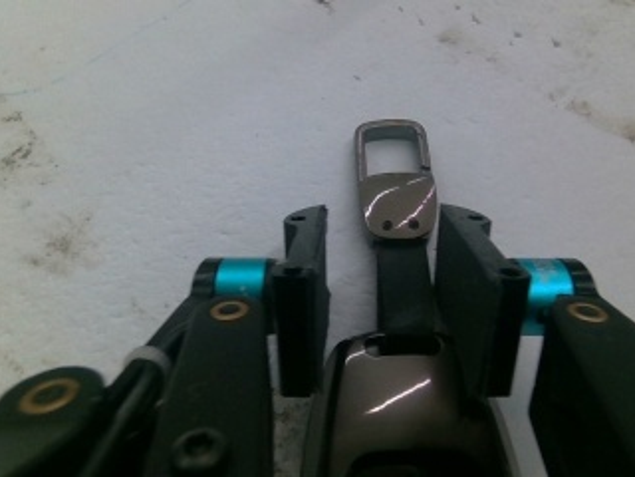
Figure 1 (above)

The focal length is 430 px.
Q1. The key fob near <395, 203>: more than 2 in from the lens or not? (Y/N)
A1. Y

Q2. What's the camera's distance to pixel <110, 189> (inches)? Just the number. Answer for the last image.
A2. 5.2

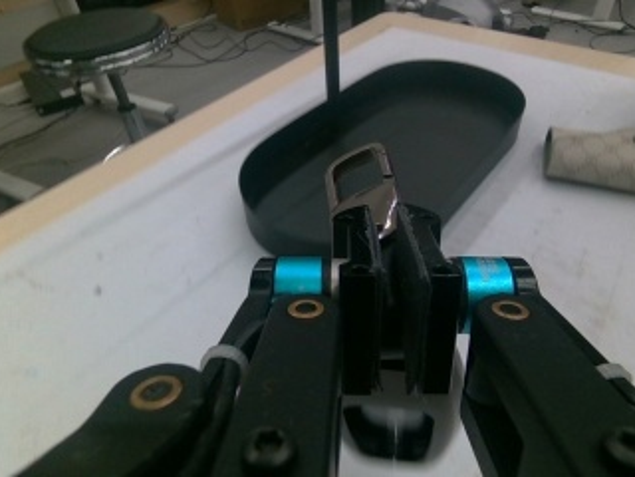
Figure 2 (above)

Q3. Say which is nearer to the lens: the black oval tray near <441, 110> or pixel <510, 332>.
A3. pixel <510, 332>

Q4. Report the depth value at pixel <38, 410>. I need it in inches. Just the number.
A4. 9.2

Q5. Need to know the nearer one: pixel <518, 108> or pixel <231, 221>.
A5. pixel <231, 221>

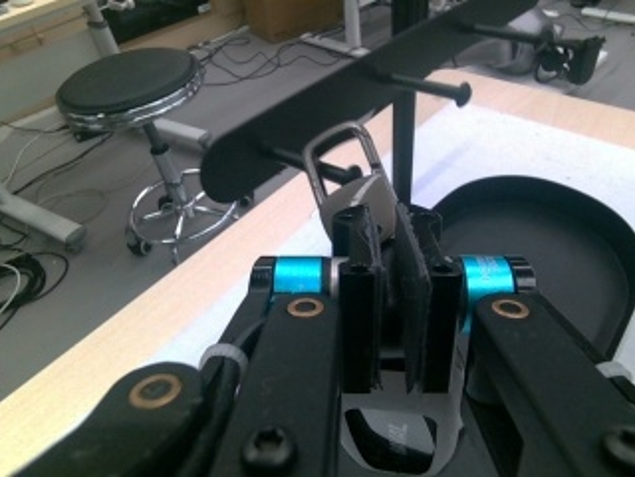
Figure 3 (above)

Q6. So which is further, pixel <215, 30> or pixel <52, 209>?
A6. pixel <215, 30>

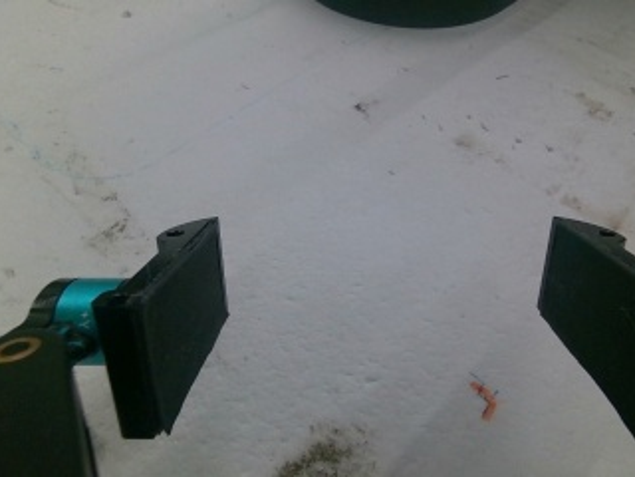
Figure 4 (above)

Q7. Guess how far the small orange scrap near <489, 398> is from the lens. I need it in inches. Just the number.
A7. 5.0

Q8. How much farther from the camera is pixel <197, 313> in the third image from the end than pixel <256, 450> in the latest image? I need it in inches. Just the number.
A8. 5.9

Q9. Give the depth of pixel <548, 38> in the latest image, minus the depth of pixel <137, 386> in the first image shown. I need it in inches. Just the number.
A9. 7.1

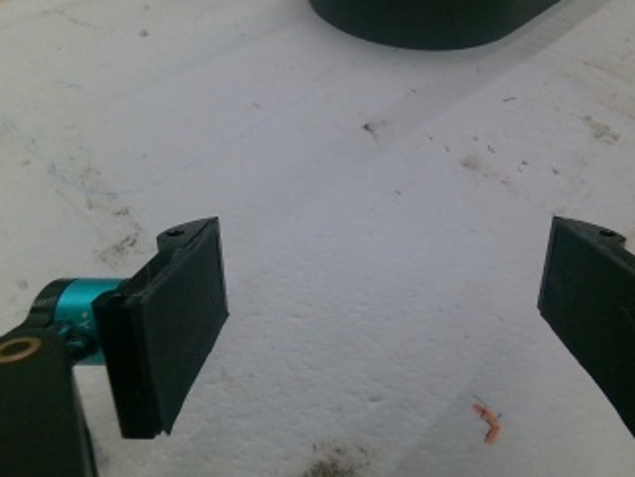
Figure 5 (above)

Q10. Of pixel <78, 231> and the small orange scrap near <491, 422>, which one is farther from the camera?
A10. pixel <78, 231>

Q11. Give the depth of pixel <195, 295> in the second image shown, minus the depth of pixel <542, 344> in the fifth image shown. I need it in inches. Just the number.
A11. 5.5

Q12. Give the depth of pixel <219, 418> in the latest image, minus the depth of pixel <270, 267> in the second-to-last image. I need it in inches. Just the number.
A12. -1.0

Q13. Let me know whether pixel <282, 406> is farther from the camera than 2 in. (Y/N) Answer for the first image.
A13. Y

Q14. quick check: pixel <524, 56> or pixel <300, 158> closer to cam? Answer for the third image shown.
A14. pixel <300, 158>

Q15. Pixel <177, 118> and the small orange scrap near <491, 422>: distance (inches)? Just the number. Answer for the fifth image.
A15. 7.4

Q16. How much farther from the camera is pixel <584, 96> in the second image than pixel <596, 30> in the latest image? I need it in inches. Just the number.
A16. 6.8

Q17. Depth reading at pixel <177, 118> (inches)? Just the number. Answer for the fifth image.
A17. 8.5

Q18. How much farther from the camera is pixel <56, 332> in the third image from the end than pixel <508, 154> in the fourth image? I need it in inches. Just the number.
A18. 38.5

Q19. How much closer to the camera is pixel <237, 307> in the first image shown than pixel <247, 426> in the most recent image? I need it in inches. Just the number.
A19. 2.1

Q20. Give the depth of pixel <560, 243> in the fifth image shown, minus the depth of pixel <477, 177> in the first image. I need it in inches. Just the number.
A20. -1.3

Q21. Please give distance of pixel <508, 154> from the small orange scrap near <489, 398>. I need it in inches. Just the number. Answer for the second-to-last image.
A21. 4.4

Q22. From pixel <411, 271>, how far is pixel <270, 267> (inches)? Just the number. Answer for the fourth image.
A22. 2.0

